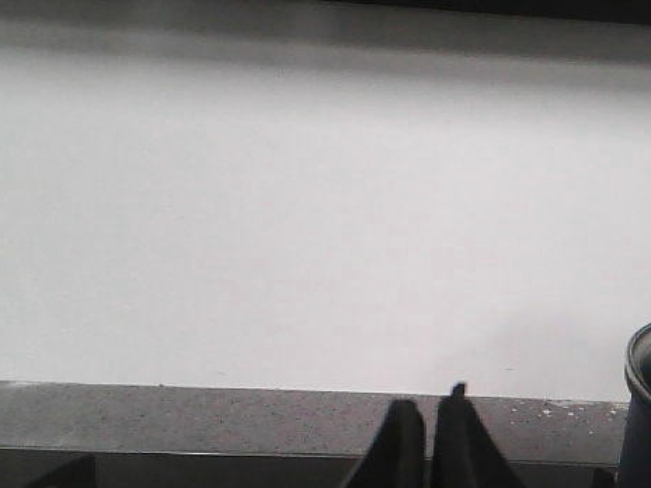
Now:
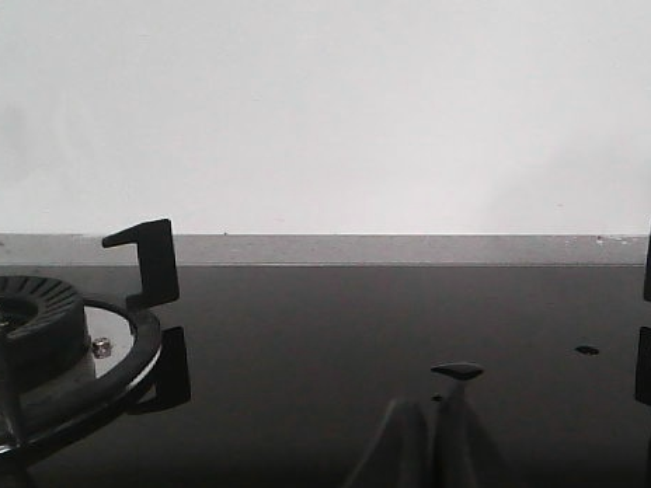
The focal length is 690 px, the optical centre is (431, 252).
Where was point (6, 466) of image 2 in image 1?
out of view
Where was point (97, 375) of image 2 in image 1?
out of view
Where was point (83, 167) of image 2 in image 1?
[10, 315]
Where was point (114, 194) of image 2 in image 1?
[42, 342]
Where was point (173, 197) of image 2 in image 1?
[104, 346]
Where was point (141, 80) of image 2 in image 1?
[76, 233]
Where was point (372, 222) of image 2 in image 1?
[317, 378]
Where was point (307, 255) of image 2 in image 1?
[245, 428]
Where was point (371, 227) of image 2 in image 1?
[315, 383]
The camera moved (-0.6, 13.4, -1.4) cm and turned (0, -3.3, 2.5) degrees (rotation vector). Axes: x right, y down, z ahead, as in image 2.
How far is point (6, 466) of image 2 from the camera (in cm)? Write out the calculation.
In image 1: out of view, so can't triangulate
Estimated depth ~ 28.9 cm
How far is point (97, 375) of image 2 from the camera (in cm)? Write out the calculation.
In image 1: out of view, so can't triangulate
Estimated depth ~ 33.9 cm
